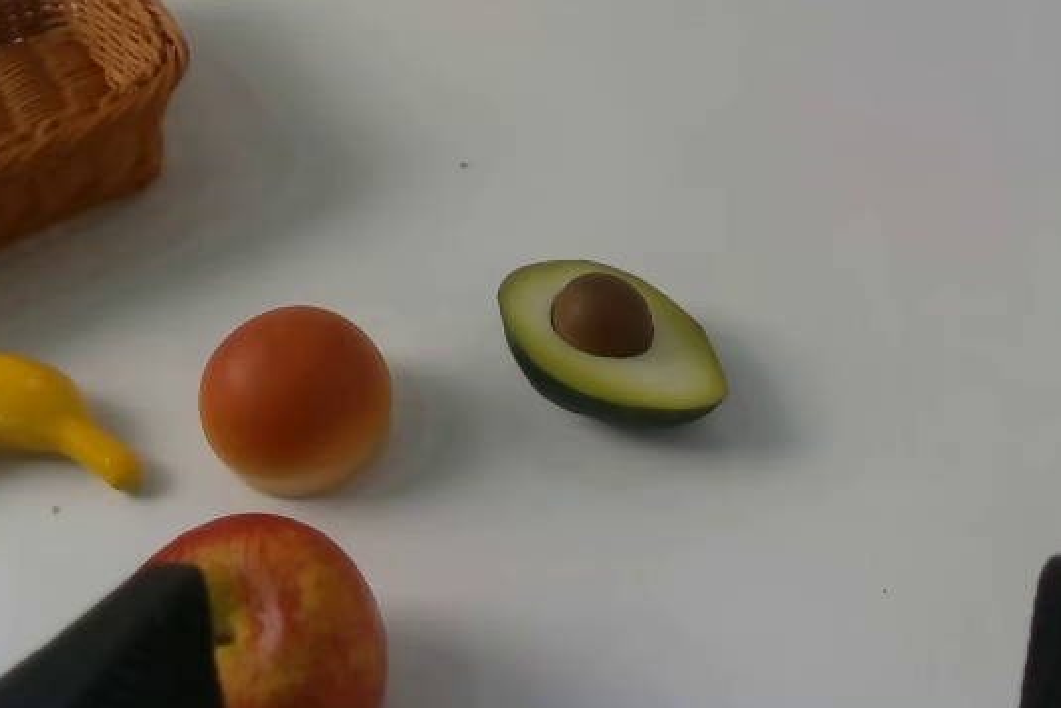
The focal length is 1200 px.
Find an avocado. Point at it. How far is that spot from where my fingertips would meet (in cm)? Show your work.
Where the fingertips would meet: at (608, 586), depth: about 12.0 cm
Avocado: at (609, 340), depth: about 42.4 cm
Ahead = object depth - fingertip depth = 42.4 - 12.0 = 30.4 cm
Right of the fingertips: about 0.7 cm
Down from the fingertips: about -1.1 cm
Straight-line distance = sqrt(ahead^2 + right^2 + down^2) = sqrt(30.4^2 + 0.7^2 + (-1.1)^2) = 30.4 cm
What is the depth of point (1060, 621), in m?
0.11
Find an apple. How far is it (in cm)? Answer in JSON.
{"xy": [292, 629], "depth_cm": 32.3}
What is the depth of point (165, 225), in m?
0.54
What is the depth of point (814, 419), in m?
0.46
